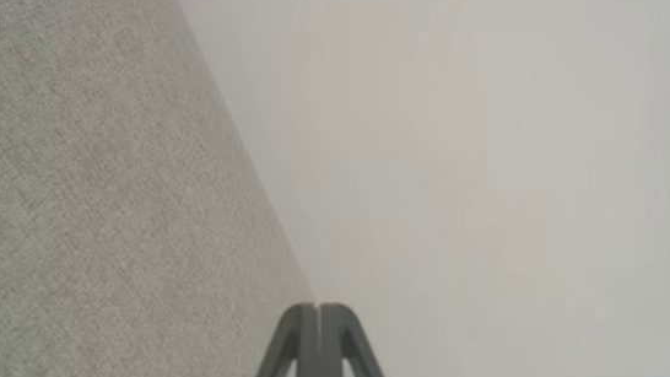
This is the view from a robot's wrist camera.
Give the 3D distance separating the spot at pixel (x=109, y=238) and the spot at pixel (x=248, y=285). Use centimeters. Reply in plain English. Straight-line distance, the spot at pixel (x=109, y=238) to the spot at pixel (x=248, y=285): 10.9 centimeters.
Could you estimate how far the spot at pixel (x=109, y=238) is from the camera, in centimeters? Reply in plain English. The z-distance from the camera to the spot at pixel (x=109, y=238) is 22.9 centimeters.
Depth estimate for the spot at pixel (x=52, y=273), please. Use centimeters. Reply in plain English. From the viewpoint of this photo, the spot at pixel (x=52, y=273) is 19.8 centimeters away.
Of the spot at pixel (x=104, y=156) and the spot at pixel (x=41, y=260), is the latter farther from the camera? No
